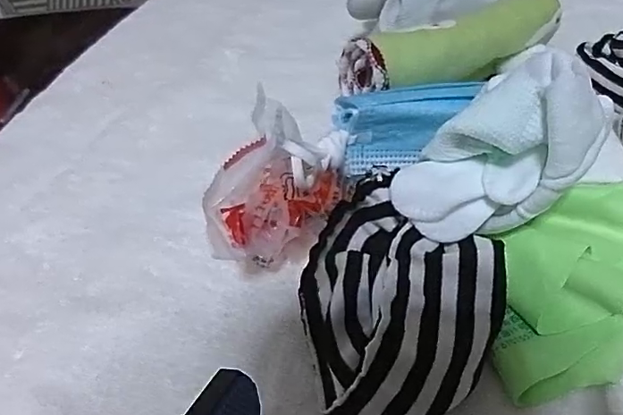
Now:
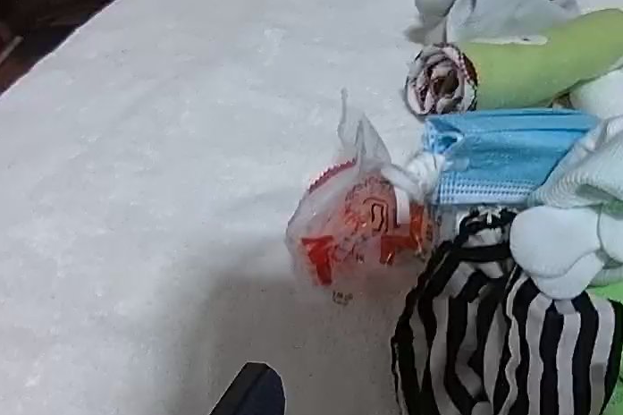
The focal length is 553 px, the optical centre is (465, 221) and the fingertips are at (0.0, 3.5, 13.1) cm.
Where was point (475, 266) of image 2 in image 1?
[376, 223]
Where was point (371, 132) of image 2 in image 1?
[288, 120]
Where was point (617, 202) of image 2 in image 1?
[495, 150]
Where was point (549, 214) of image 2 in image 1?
[432, 167]
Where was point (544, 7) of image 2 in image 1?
out of view
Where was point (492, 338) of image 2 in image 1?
[378, 279]
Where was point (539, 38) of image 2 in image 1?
[449, 21]
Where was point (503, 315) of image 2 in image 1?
[387, 258]
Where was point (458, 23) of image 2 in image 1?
[389, 22]
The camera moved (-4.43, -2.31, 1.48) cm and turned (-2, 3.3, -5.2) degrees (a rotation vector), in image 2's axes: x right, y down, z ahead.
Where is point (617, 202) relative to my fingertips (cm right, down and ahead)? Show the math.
Same point in image 1: (495, 150)
Lens distortion: small
Corrected for the turn = (495, 150) rotated by (2, -3.3, 5.2) degrees = (470, 132)
Disparity in x = 470 - 617 = -147 px
Pixels from centre = 470 - 465 = 5 px
Depth = (focal length * move right - pixels from centre * move ahead) / disparity = (553 * (-4.43) - 5 * 1.48) / (-147) = (-2449.79 - 7.4) / (-147) = -2457.19 / (-147) = 16.7 cm
Right of the camera = (x - centre x) * depth / focal length = (617 - 465) * 16.7 / 553 = 4.6 cm
Down from the camera = (y - centre y) * depth / focal length = (202 - 221) * 16.7 / 553 = -0.6 cm
From the fingertips = (right, down, depth) - fingertips = (4.6, -0.6, 16.7) - (0.0, 3.5, 13.1) = (4.6, -4.1, 3.6) cm
Between the fingers? no
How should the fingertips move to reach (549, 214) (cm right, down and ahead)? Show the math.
Same point in image 1: (432, 167)
Lens distortion: small
Corrected for the turn = (432, 167) rotated by (2, -3.3, 5.2) degrees = (406, 143)
Disparity in x = 406 - 549 = -143 px
Pixels from centre = 406 - 465 = -59 px
Depth = (focal length * move right - pixels from centre * move ahead) / disparity = (553 * (-4.43) - (-59) * 1.48) / (-143) = (-2449.79 - (-87.32)) / (-143) = -2362.47 / (-143) = 16.5 cm
Right of the camera = (x - centre x) * depth / focal length = (549 - 465) * 16.5 / 553 = 2.5 cm
Down from the camera = (y - centre y) * depth / focal length = (214 - 221) * 16.5 / 553 = -0.2 cm
From the fingertips = (right, down, depth) - fingertips = (2.5, -0.2, 16.5) - (0.0, 3.5, 13.1) = (2.5, -3.7, 3.4) cm
Between the fingers? no
